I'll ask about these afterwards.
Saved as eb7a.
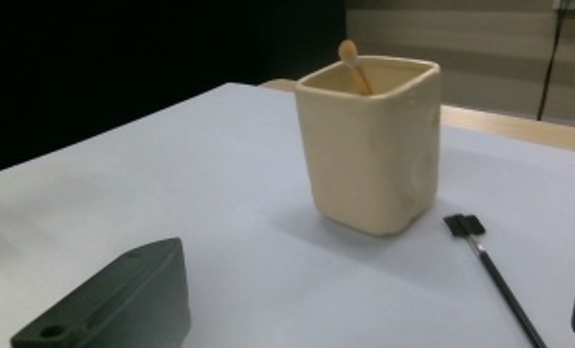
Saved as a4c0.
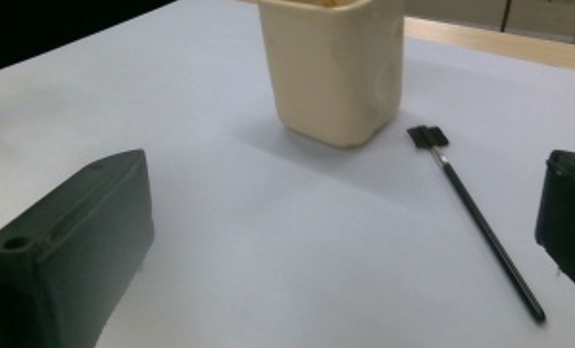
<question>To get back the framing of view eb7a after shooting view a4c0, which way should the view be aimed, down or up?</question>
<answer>up</answer>
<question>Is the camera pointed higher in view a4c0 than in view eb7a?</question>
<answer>no</answer>
